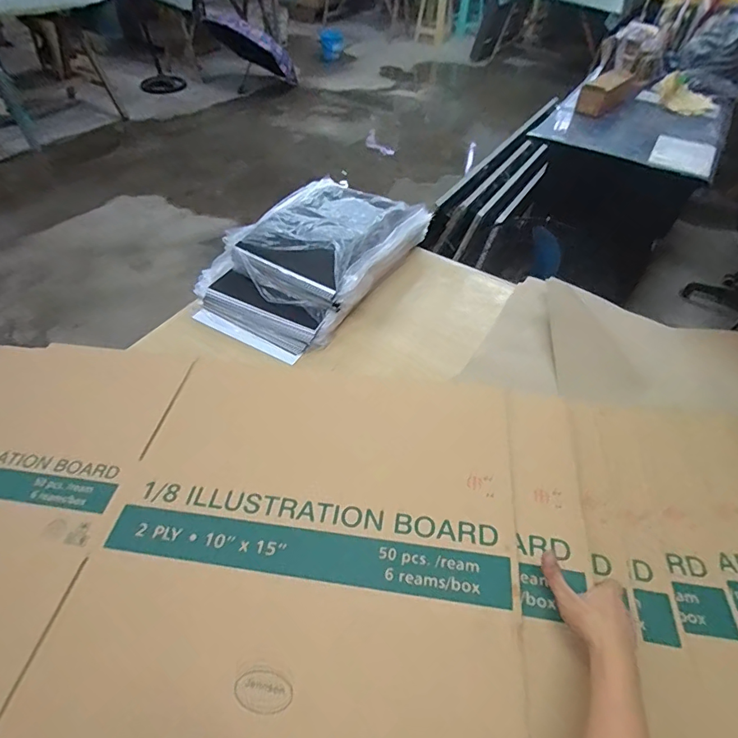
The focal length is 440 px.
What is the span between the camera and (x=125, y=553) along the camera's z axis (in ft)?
1.86

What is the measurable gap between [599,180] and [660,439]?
1950mm

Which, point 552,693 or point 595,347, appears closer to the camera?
point 552,693

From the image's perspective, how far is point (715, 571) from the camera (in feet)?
1.96

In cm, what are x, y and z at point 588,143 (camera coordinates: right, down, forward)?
(107.1, -109.8, 216.4)

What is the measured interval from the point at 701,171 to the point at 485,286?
63.32 inches

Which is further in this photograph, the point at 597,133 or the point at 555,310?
the point at 597,133

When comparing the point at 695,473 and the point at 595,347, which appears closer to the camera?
the point at 695,473

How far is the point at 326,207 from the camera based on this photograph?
113.3cm

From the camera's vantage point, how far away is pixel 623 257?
2244 millimetres

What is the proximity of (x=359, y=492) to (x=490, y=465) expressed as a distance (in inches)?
7.55

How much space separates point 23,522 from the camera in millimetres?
603

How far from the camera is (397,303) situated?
3.372 feet

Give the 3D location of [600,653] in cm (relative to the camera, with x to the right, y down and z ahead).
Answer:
(21.3, 26.2, 40.9)

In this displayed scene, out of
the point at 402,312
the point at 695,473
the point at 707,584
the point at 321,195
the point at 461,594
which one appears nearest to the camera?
the point at 461,594

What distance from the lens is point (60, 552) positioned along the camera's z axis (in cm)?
57.3

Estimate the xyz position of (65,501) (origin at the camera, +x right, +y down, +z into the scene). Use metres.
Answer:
(-0.422, 0.184, 0.617)

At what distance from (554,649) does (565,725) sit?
0.07 meters

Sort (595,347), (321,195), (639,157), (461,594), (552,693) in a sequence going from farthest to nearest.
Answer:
(639,157), (321,195), (595,347), (461,594), (552,693)

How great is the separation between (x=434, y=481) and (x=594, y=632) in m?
0.25

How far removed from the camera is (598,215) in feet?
7.37

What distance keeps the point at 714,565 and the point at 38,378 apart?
1156mm

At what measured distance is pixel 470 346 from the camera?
2.999ft
